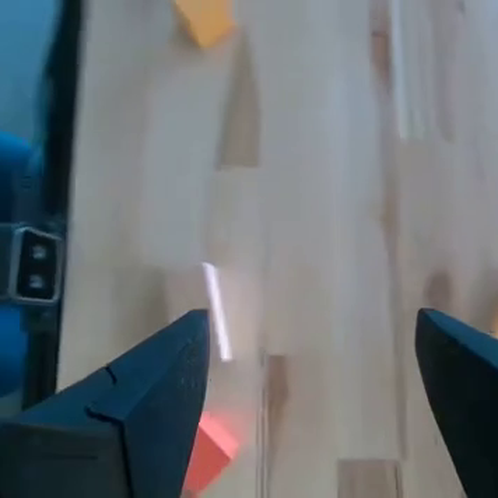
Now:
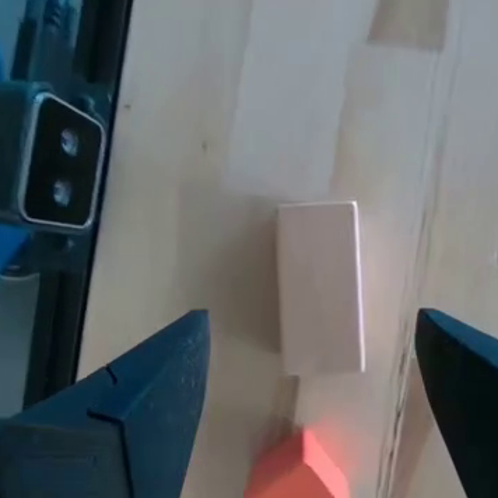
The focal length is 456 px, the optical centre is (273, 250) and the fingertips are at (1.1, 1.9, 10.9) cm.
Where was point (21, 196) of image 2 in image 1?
[14, 286]
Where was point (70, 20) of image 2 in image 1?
[36, 181]
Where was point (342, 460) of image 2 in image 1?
[230, 428]
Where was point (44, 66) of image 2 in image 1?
[21, 212]
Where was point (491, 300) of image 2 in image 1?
[307, 311]
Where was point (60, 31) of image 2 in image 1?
[31, 189]
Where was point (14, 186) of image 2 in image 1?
[10, 281]
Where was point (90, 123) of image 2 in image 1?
[51, 239]
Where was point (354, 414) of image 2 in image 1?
[235, 396]
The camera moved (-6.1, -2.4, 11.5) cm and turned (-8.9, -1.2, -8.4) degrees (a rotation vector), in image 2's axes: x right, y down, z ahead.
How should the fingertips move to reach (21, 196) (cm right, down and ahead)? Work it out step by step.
In image 1: (14, 286)
Lens distortion: small
Corrected for the turn = (14, 286) rotated by (8.9, 1.2, 8.4) degrees = (28, 178)
Shift in y = 178 - 196 = -18 px
Pixels from centre = 178 - 250 = -72 px
Depth = (focal length · move down - pixels from centre · move ahead) / shift = (456 · (-2.4) - (-72) · 11.5) / (-18) = (-1094.4 - (-828)) / (-18) = -266.4 / (-18) = 14.8 cm
Right of the camera ≈ -8.3 cm
Down from the camera ≈ -1.8 cm
From the fingertips = (right, down, depth) - fingertips = (-8.3, -1.8, 14.8) - (1.1, 1.9, 10.9) = (-9.4, -3.7, 3.9) cm
If I closed now, would that point be between the fingertips? no
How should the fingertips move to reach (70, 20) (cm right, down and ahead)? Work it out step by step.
In image 1: (36, 181)
Lens distortion: small
Corrected for the turn = (36, 181) rotated by (8.9, 1.2, 8.4) degrees = (56, 73)
Shift in y = 73 - 20 = 53 px
Pixels from centre = 73 - 250 = -177 px
Depth = (focal length · move down - pixels from centre · move ahead) / shift = (456 · (-2.4) - (-177) · 11.5) / 53 = (-1094.4 - (-2035.5)) / 53 = 941.1 / 53 = 17.8 cm
Right of the camera ≈ -8.1 cm
Down from the camera ≈ -9.1 cm
From the fingertips = (right, down, depth) - fingertips = (-8.1, -9.1, 17.8) - (1.1, 1.9, 10.9) = (-9.2, -11.0, 6.9) cm
If I closed now, would that point be between the fingertips? no
